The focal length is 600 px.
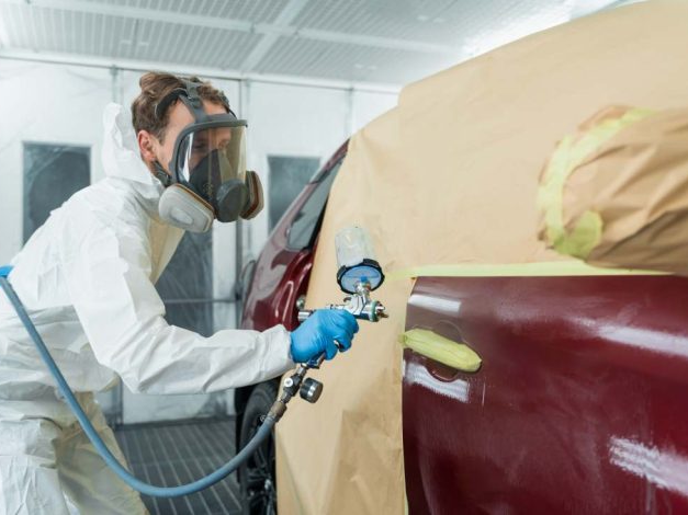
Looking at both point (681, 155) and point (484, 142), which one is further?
point (484, 142)

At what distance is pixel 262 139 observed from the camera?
4.99 meters

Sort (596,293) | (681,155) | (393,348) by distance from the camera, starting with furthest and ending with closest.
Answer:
(393,348), (596,293), (681,155)

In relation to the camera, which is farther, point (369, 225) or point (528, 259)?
point (369, 225)

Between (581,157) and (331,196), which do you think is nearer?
(581,157)

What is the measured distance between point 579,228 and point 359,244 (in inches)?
29.9

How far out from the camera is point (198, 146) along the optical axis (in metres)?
1.67

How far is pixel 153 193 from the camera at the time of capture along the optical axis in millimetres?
1760

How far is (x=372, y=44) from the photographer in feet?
14.4

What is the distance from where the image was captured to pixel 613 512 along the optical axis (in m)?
0.90

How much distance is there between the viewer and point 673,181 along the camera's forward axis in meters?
0.58

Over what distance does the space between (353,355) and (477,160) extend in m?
0.68

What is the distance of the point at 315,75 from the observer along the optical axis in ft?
16.8

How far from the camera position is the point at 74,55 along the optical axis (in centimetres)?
449

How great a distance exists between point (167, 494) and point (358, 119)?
435 centimetres

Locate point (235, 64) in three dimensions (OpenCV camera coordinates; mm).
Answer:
(-876, -1559, 4803)

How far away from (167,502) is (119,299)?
237cm

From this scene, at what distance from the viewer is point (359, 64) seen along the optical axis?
4857mm

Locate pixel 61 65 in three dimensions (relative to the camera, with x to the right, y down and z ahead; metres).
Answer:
(-2.13, -1.46, 4.45)

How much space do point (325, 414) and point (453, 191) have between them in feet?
2.69

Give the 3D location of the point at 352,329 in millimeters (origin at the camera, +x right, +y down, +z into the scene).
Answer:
(19, 162, 1358)

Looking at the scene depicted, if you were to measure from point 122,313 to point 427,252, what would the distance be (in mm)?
710

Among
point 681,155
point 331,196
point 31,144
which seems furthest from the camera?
point 31,144
